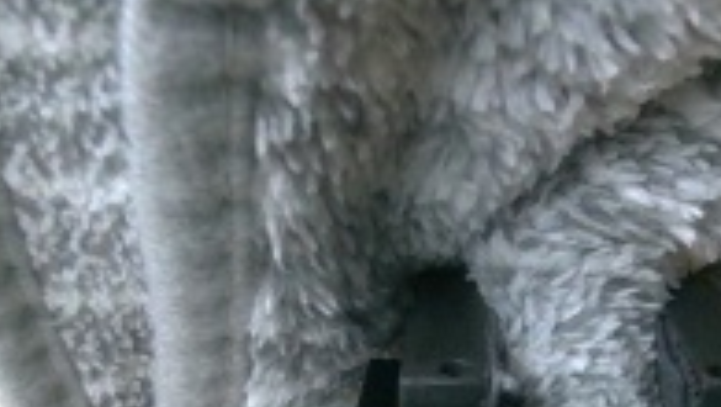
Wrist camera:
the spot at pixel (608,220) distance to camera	3.4 inches.
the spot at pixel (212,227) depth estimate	3.5 inches.
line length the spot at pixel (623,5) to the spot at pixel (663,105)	0.6 inches.
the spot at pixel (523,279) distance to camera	3.5 inches.
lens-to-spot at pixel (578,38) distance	3.1 inches.
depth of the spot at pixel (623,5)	3.0 inches.
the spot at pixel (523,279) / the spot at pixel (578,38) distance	1.1 inches.
